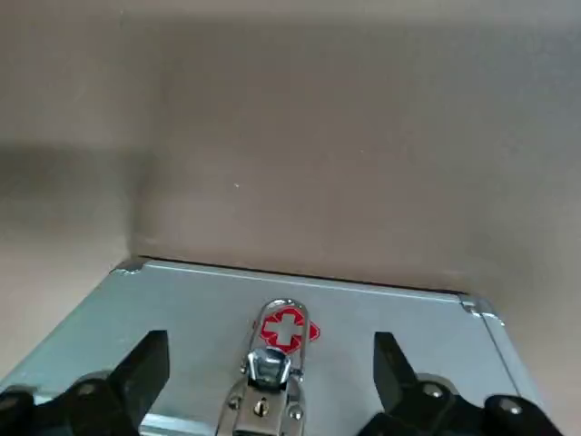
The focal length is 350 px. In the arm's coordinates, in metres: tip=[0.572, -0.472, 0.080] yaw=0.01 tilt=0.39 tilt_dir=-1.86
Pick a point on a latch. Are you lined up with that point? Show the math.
Latch: pixel (271, 367)
Where the gripper would land: (296, 239)
Offset right in the picture ≈ 0.001 m
Offset up in the picture ≈ -0.009 m
Picture right, in the arm's axes = (cos(yaw), sin(yaw)) = (cos(0.01), sin(0.01)) = (1.000, 0.010)
Picture up, in the arm's axes = (-sin(yaw), cos(yaw)) = (-0.010, 1.000)
Move = offset right · picture right + offset up · picture up = 0.001 · (1.000, 0.010) + (-0.009) · (-0.010, 1.000) = (0.001, -0.009) m
New position = tip + move = (0.572, -0.472) + (0.001, -0.009) = (0.573, -0.481) m
Length of the move = √(0.001² + (-0.009)²) = 0.009 m
Lined up (within 0.02 m)? 0.009 < 0.02, so yes
